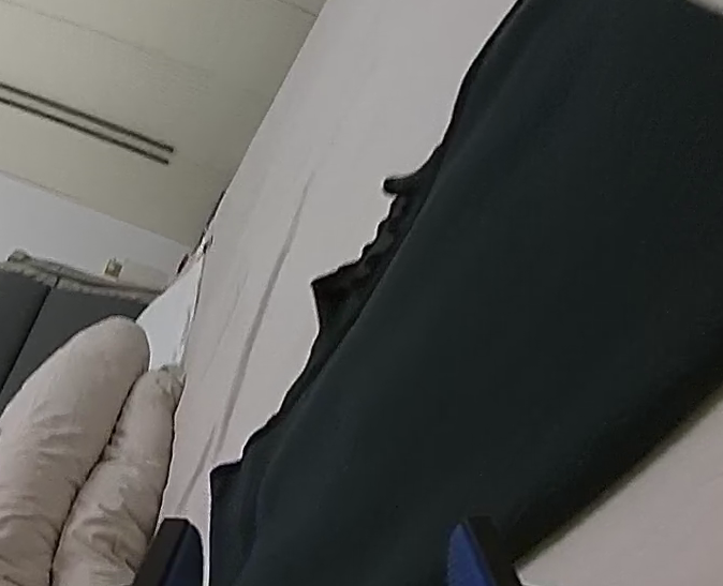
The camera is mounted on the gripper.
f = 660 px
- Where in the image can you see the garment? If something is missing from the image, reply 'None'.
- <588, 284>
